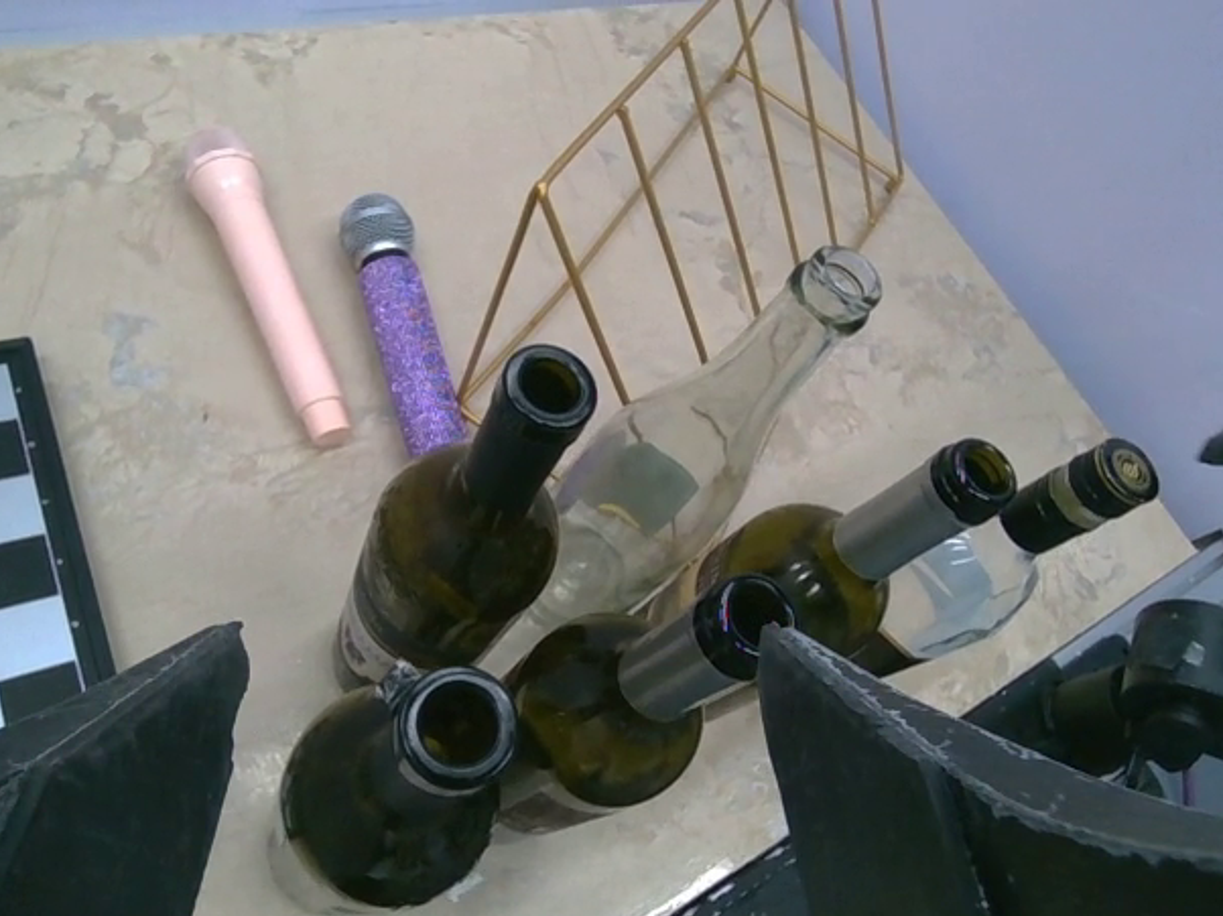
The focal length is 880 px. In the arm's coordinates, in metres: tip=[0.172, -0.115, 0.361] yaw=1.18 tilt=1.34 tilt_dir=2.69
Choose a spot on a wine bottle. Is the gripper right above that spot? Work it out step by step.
Wine bottle: pixel (429, 740)
Going straight down, the gripper lands at: (428, 724)
Offset right in the image: about 0.001 m
Offset up in the image: about -0.003 m
Image right, in the arm's axes = (cos(yaw), sin(yaw)) = (cos(1.18), sin(1.18)) = (0.381, 0.925)
Image up, in the arm's axes = (-sin(yaw), cos(yaw)) = (-0.925, 0.381)
Move = offset right * image right + offset up * image up = 0.001 * (0.381, 0.925) + (-0.003) * (-0.925, 0.381) = (0.003, 0.000) m
Target = tip + move = (0.172, -0.115) + (0.003, 0.000) = (0.175, -0.115) m
Length of the move = sqrt(0.003^2 + 0.000^2) = 0.003 m
Lined up (within 0.02 m)? 0.003 < 0.02, so yes
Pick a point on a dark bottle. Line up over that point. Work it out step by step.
Dark bottle: pixel (829, 553)
Going straight down, the gripper lands at: (428, 724)
Offset right in the image: about 0.170 m
Offset up in the image: about 0.097 m
Image right, in the arm's axes = (cos(yaw), sin(yaw)) = (cos(1.18), sin(1.18)) = (0.381, 0.925)
Image up, in the arm's axes = (-sin(yaw), cos(yaw)) = (-0.925, 0.381)
Move = offset right * image right + offset up * image up = 0.170 * (0.381, 0.925) + 0.097 * (-0.925, 0.381) = (-0.025, 0.194) m
Target = tip + move = (0.172, -0.115) + (-0.025, 0.194) = (0.147, 0.079) m
Length of the move = sqrt((-0.025)^2 + 0.194^2) = 0.196 m
Lined up before moving (within 0.02 m)? 0.196 >= 0.02, so no
